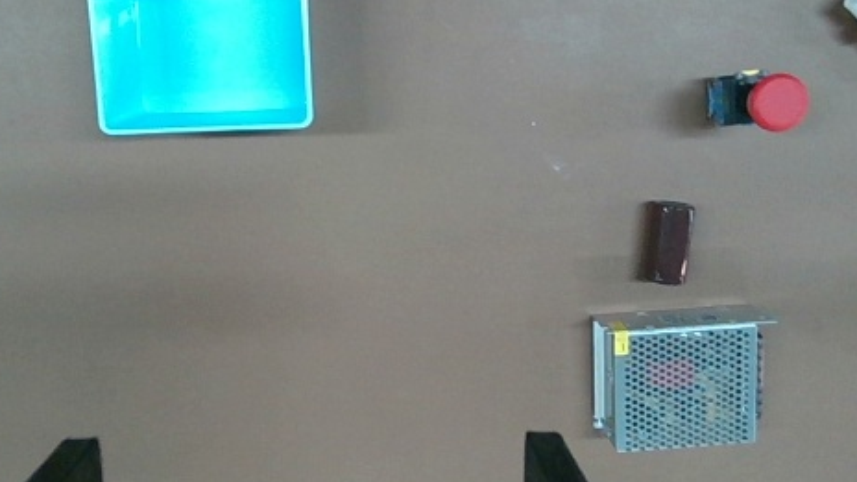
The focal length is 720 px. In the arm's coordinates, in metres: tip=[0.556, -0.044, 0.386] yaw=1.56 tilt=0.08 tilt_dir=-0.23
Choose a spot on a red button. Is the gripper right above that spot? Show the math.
Red button: at (776, 104)
Going straight down, the gripper lands at: (358, 178)
Error right in the picture: about 0.278 m
Error up in the picture: about 0.057 m
Picture right, in the arm's axes = (cos(yaw), sin(yaw)) = (cos(1.56), sin(1.56)) = (0.011, 1.000)
Picture up, in the arm's axes = (-sin(yaw), cos(yaw)) = (-1.000, 0.011)
Move = error right * picture right + error up * picture up = 0.278 * (0.011, 1.000) + 0.057 * (-1.000, 0.011) = (-0.054, 0.279) m
Goal = tip + move = (0.556, -0.044) + (-0.054, 0.279) = (0.502, 0.235) m
Distance to move = sqrt((-0.054)^2 + 0.279^2) = 0.284 m
Lined up (within 0.02 m)? 0.284 >= 0.02, so no
